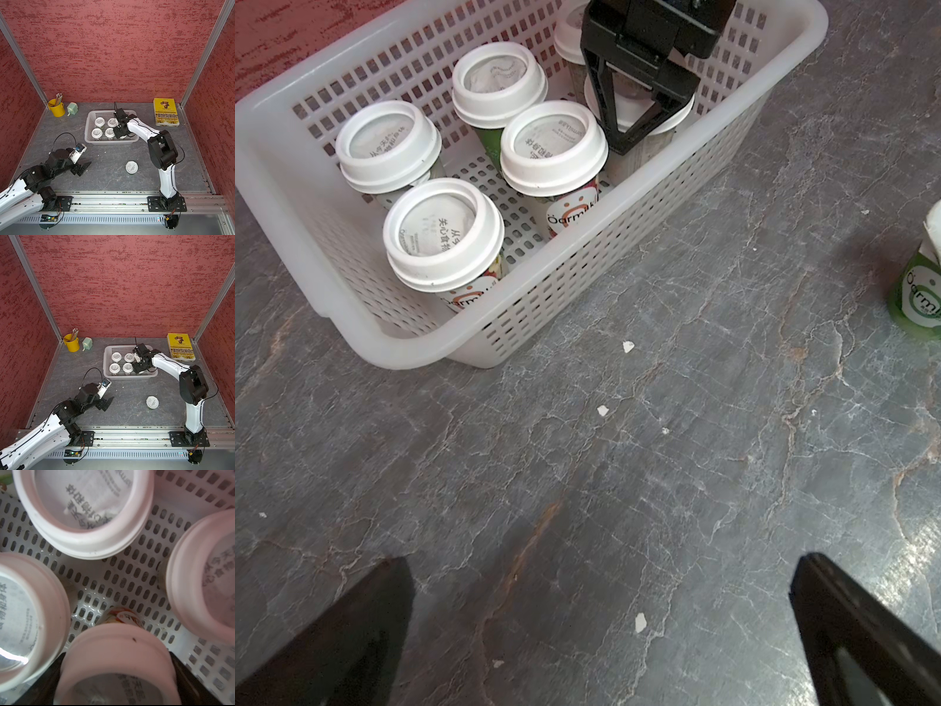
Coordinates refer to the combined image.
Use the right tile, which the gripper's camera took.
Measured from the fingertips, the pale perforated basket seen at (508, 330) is 17.1 cm away.
